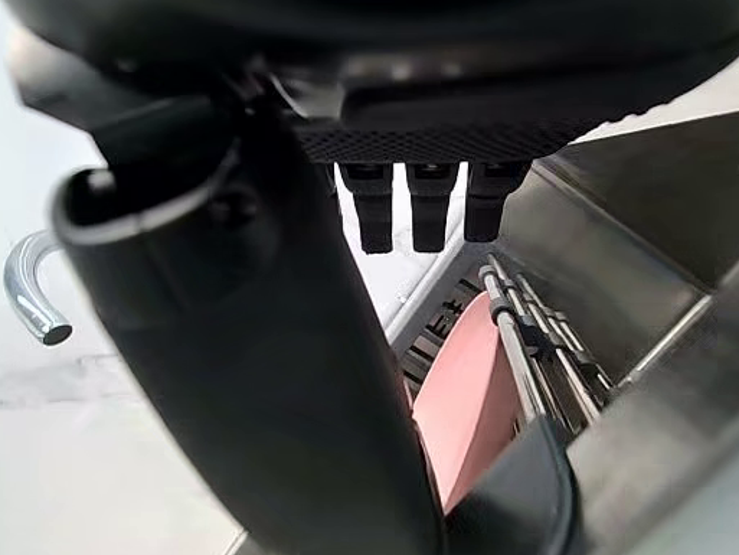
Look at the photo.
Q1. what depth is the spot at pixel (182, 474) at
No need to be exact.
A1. About 27 inches.

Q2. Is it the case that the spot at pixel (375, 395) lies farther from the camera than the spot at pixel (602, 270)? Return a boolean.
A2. False

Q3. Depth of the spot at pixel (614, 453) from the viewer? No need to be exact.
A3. About 3 inches.

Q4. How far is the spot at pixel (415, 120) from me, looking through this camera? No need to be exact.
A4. About 2 inches.

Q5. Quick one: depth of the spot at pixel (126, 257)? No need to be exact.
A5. About 2 inches.

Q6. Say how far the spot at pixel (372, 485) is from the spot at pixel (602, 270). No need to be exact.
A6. About 14 inches.

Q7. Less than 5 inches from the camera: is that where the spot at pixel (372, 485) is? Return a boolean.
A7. True

